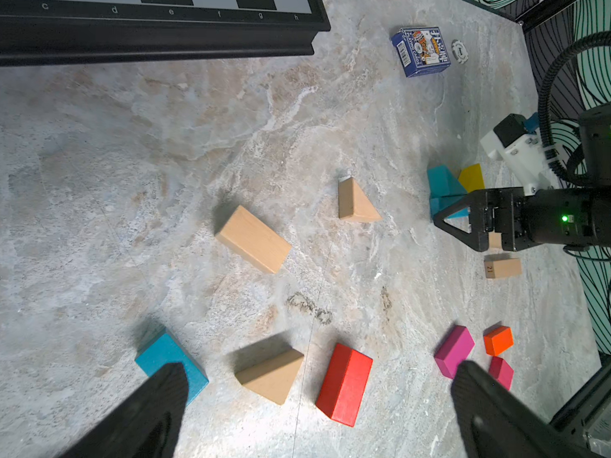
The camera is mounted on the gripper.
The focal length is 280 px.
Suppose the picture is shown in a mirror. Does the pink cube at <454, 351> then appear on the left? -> Yes
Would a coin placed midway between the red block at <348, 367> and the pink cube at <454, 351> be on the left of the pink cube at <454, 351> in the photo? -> Yes
